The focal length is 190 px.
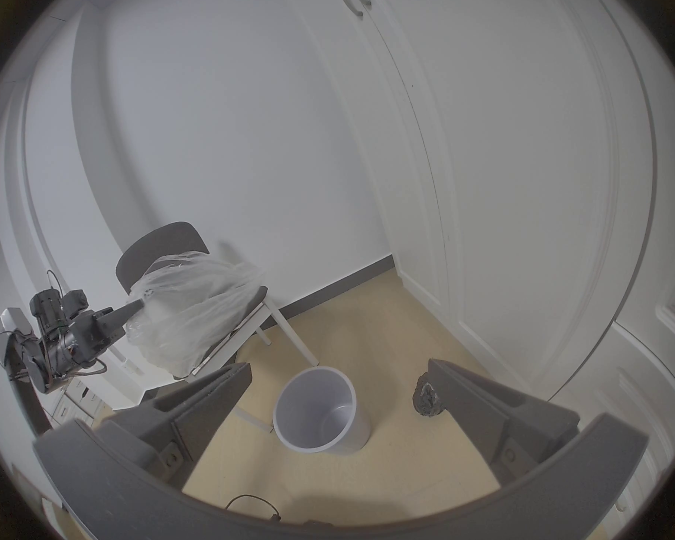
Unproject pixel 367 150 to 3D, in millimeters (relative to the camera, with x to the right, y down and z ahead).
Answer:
(109, -422, 610)

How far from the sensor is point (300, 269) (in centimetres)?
105.0

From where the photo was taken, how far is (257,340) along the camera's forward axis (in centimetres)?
109.1

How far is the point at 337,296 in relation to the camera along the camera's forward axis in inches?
45.95

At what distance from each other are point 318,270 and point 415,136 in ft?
2.712

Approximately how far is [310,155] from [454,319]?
91.8cm

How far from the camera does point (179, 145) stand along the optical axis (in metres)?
0.641

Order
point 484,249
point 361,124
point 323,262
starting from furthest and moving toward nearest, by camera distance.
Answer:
point 323,262 → point 361,124 → point 484,249

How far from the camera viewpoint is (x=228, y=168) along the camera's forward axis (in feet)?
2.485

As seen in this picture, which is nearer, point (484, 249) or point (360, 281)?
point (484, 249)

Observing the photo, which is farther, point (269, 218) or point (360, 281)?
point (360, 281)

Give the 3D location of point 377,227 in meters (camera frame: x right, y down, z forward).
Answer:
(0.224, -0.238, 1.051)

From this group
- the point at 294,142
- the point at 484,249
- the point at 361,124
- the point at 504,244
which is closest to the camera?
the point at 504,244

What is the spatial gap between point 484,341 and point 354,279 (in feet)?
2.588

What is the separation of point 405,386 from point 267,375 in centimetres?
63.8

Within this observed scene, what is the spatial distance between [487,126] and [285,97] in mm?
885

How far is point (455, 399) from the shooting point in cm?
6.4

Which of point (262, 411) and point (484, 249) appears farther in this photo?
point (262, 411)

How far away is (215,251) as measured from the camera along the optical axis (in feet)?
2.937

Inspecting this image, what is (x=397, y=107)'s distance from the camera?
13.75 inches

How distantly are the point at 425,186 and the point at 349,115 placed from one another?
1.393 ft

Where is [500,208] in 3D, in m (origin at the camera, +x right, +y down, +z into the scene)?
(0.275, -0.103, 0.253)

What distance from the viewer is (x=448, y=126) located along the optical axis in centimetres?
26.5
